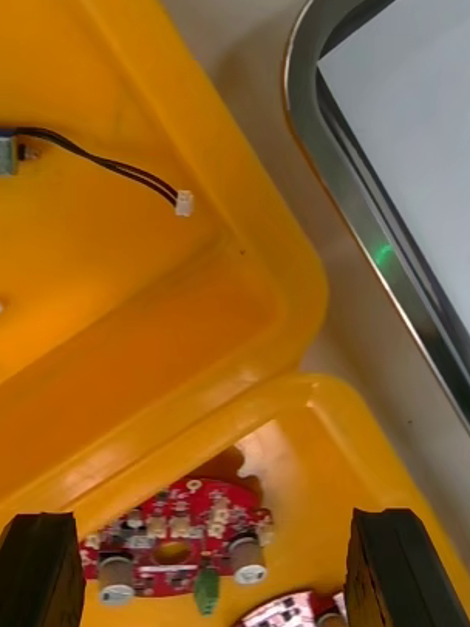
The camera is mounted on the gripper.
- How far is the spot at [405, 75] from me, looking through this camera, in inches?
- 8.9 in
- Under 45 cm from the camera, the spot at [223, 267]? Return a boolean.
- true
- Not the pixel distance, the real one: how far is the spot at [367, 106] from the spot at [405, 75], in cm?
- 1.9 cm
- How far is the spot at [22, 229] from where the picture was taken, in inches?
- 8.8 in
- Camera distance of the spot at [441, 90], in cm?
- 23.2 cm
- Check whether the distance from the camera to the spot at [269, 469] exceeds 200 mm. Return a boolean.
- true
